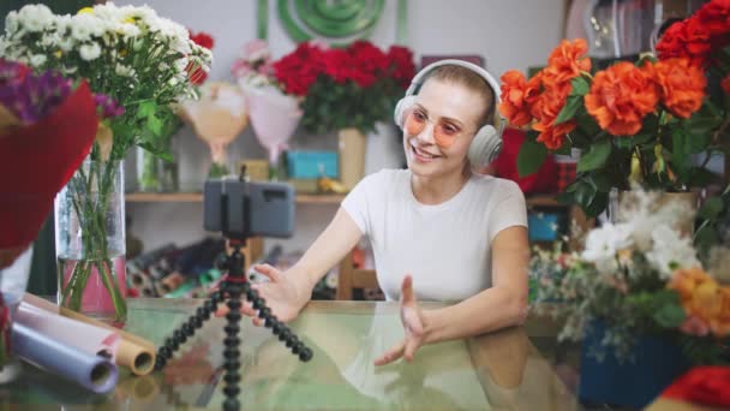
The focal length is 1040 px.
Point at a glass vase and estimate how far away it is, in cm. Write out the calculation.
Position in the image: (93, 242)
Opposite edges: (91, 160), (93, 316)
Size in pixels = √((93 − 91)² + (316 − 160)²) = 156 px
Actual size ≈ 27.5 cm
Distance from the camera = focal length × actual size / size in pixels = 1040 × 27.5 / 156 = 183.3 cm
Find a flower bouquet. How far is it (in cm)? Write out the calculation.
Position in the image: (636, 302)
Opposite edges: (624, 198), (648, 400)
Size in pixels = √((648 − 624)² + (400 − 198)²) = 203 px
Actual size ≈ 29.4 cm
Distance from the camera = focal length × actual size / size in pixels = 1040 × 29.4 / 203 = 150.6 cm
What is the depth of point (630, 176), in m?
1.858
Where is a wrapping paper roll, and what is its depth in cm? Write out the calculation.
Position in the image: (126, 346)
Opposite edges: (25, 293), (154, 363)
Size in pixels = √((154 − 25)² + (363 − 293)²) = 147 px
Actual size ≈ 23.3 cm
Distance from the camera = focal length × actual size / size in pixels = 1040 × 23.3 / 147 = 164.8 cm
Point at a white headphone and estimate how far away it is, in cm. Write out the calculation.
Position in the image: (484, 135)
Opposite edges: (417, 73), (501, 146)
Size in pixels = √((501 − 417)² + (146 − 73)²) = 111 px
Actual size ≈ 21.9 cm
Distance from the camera = focal length × actual size / size in pixels = 1040 × 21.9 / 111 = 205.2 cm
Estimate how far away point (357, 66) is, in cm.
336.0
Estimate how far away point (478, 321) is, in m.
1.836
